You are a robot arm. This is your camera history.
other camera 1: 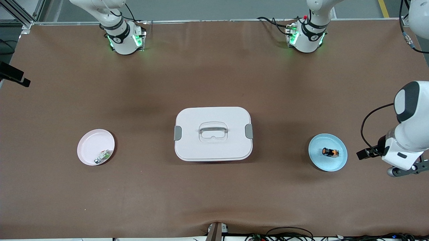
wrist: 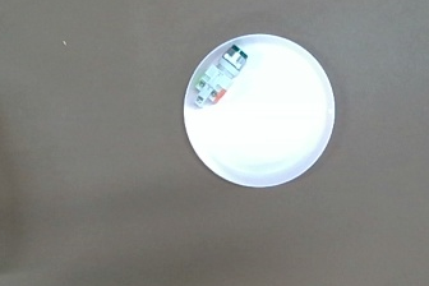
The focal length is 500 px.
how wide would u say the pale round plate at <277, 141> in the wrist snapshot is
18.4 cm.
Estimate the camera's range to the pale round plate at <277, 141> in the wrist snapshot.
61.9 cm.
